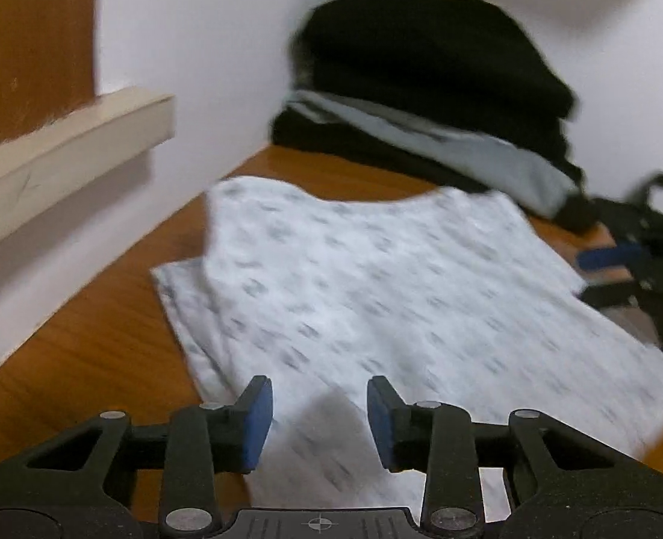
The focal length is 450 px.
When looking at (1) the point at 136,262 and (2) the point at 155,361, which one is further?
(1) the point at 136,262

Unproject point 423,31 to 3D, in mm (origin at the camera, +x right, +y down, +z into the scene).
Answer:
(100, -257, 433)

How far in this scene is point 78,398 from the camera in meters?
0.178

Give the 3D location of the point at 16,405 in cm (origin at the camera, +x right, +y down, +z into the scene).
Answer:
(-14.5, 6.2, 16.5)

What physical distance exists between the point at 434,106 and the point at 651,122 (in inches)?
18.75

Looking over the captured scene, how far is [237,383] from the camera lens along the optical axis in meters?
0.189

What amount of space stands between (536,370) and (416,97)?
1.180 ft

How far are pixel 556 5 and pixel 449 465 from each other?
2.469 ft

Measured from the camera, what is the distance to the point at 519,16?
0.593m

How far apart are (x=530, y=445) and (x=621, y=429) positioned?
0.161 m

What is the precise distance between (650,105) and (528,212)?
1.450 feet

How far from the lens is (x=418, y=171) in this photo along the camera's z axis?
469 millimetres

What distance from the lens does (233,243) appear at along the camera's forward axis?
23.9 centimetres

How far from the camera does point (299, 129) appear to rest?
0.487 m

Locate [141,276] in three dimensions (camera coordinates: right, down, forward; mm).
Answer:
(-115, 4, 258)

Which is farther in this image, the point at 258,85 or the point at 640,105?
the point at 640,105

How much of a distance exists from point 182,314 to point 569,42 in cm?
71.3

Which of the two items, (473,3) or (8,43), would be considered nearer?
(8,43)

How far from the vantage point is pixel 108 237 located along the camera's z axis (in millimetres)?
259

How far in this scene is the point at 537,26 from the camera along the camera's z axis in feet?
1.947

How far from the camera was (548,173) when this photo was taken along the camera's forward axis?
18.43 inches

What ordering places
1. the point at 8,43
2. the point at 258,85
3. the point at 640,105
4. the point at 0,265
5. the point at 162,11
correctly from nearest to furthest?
1. the point at 8,43
2. the point at 0,265
3. the point at 162,11
4. the point at 258,85
5. the point at 640,105

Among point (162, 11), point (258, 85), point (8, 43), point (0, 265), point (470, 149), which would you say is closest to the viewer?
point (8, 43)
